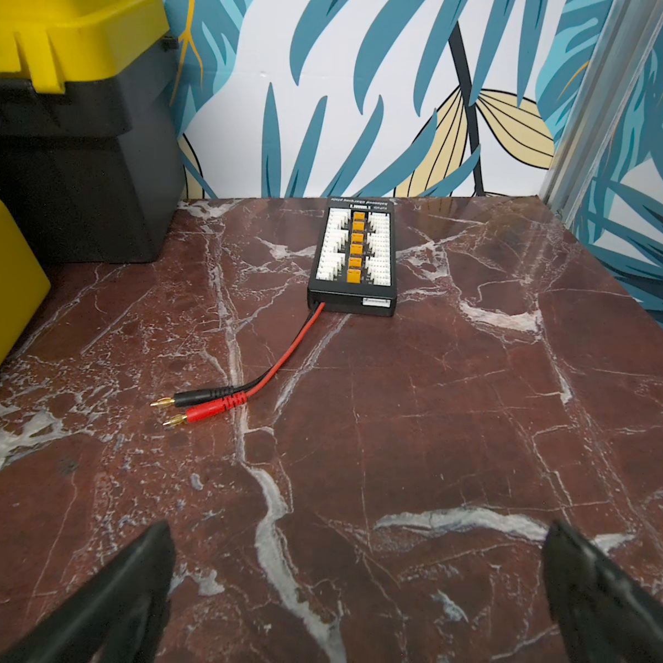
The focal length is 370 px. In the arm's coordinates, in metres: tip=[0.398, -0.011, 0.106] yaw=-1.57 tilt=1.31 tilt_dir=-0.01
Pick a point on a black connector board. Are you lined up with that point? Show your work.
Black connector board: at (352, 272)
Where the gripper would land if lowered vertically: (344, 634)
Offset right in the image ≈ -0.003 m
Offset up in the image ≈ 0.207 m
Image right, in the arm's axes = (cos(yaw), sin(yaw)) = (cos(-1.57), sin(-1.57)) = (0.001, -1.000)
Image up, in the arm's axes = (-sin(yaw), cos(yaw)) = (1.000, 0.001)
Move = offset right · image right + offset up · image up = -0.003 · (0.001, -1.000) + 0.207 · (1.000, 0.001) = (0.207, 0.003) m
New position = tip + move = (0.398, -0.011) + (0.207, 0.003) = (0.605, -0.008) m
Length of the move = √(0.207² + 0.003²) = 0.207 m
Lined up (within 0.02 m)? 0.207 ≥ 0.02, so no
